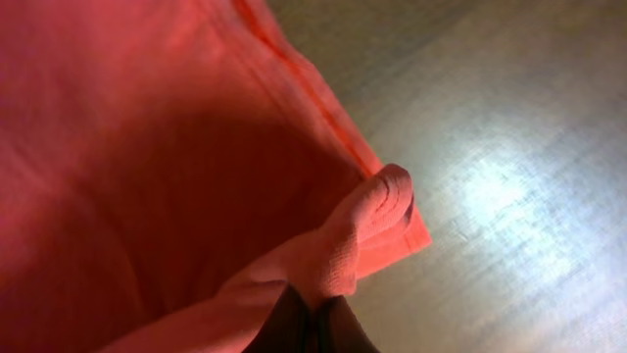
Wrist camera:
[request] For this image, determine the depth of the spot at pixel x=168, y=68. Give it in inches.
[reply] 7.4 inches
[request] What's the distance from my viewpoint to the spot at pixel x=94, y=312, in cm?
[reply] 22.4 centimetres
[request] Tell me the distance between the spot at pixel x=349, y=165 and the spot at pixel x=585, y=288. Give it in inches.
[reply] 8.2 inches
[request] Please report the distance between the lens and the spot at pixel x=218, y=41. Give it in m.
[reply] 0.184 metres
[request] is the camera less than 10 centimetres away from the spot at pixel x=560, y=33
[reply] no
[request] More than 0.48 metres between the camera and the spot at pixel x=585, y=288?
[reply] no
